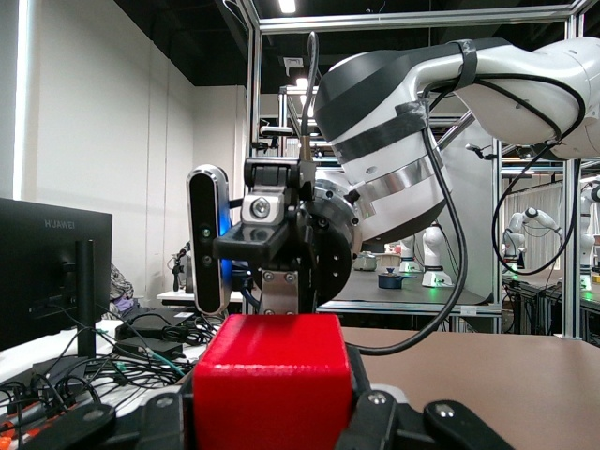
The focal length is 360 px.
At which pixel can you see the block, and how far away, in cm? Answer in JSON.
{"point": [273, 375], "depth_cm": 10.8}
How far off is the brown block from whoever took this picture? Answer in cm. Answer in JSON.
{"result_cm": null}
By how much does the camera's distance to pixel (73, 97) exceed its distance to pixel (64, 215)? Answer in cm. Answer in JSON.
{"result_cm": 214.7}
